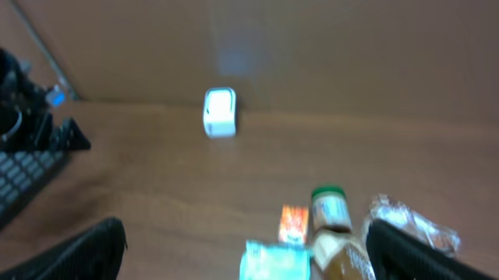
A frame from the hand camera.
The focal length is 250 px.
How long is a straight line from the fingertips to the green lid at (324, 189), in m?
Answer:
0.419 m
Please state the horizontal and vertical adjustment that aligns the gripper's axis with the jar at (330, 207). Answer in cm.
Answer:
right 14.5 cm / down 22.5 cm
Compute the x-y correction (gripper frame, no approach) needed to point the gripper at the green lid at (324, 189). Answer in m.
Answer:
right 0.146 m / down 0.216 m
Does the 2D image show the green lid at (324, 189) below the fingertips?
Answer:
no
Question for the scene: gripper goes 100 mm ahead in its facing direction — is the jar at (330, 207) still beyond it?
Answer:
yes
